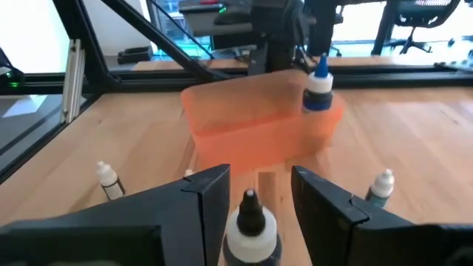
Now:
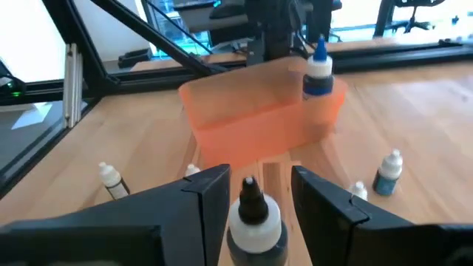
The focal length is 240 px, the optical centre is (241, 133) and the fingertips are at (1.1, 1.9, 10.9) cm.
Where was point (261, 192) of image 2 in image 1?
[260, 206]
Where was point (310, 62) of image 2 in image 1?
[311, 77]
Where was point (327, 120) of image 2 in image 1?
[324, 135]
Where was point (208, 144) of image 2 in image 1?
[206, 150]
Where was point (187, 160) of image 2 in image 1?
[184, 165]
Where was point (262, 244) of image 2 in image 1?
[258, 255]
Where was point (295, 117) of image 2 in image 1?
[294, 129]
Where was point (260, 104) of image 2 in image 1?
[259, 114]
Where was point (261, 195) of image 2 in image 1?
[260, 208]
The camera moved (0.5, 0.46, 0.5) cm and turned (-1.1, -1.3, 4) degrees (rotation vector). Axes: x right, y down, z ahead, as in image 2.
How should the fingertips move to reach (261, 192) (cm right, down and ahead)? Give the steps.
Match in image 1: (260, 206)
Lens distortion: small
With the camera's turn undone = (260, 206) rotated by (1.1, 1.3, -4) degrees = (270, 199)
Disparity in x = 270 - 261 = 9 px, too small to triangulate
Depth by eye ~ 11.5 cm
Right of the camera = (x - centre x) * depth / focal length = (261 - 241) * 11.5 / 240 = 1.0 cm
Down from the camera = (y - centre y) * depth / focal length = (192 - 133) * 11.5 / 240 = 2.8 cm
Offset = (right, down, depth) - fingertips = (1.0, 2.8, 11.5) - (1.1, 1.9, 10.9) = (-0.1, 0.9, 0.6) cm
If I closed now, would that point be between the fingertips? maybe
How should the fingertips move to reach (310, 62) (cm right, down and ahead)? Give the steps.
Match in image 1: (311, 77)
Lens distortion: small
With the camera's turn undone = (311, 77) rotated by (1.1, 1.3, -4) degrees = (313, 67)
Disparity in y = 67 - 62 = 5 px, too small to triangulate
Depth by eye ~ 26.4 cm
Right of the camera = (x - centre x) * depth / focal length = (310 - 241) * 26.4 / 240 = 7.6 cm
Down from the camera = (y - centre y) * depth / focal length = (62 - 133) * 26.4 / 240 = -7.8 cm
Offset = (right, down, depth) - fingertips = (7.6, -7.8, 26.4) - (1.1, 1.9, 10.9) = (6.5, -9.7, 15.5) cm
If I closed now, would that point be between the fingertips? no
